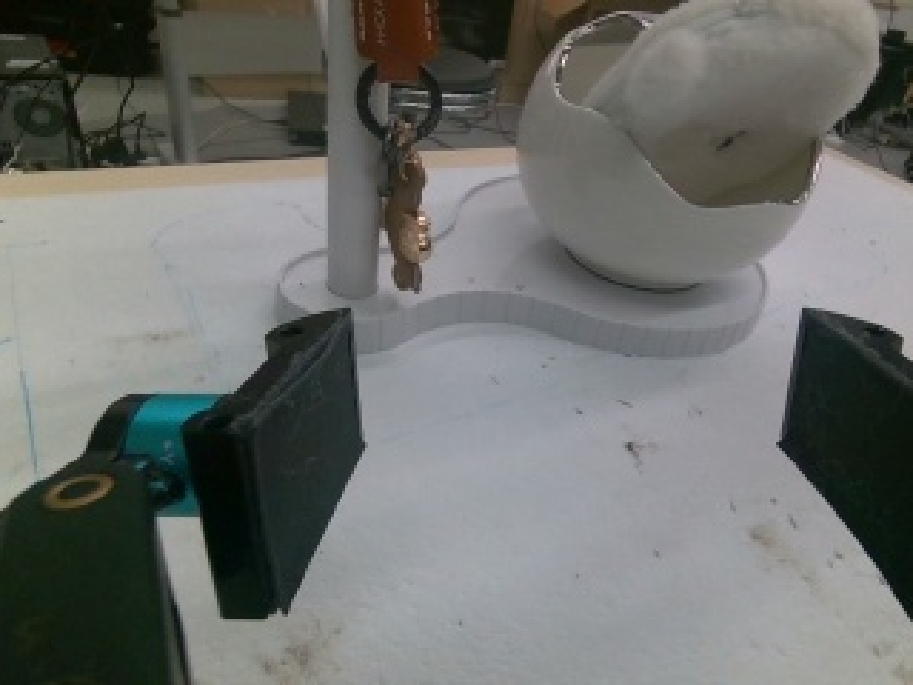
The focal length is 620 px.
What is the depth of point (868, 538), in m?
0.085
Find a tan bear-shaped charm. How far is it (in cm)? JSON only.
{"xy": [406, 224], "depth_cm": 21.9}
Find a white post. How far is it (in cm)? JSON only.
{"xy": [352, 201], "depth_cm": 22.4}
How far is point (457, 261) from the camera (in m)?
0.281
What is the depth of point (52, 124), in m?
1.231
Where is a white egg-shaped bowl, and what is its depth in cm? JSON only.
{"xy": [660, 244], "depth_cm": 25.0}
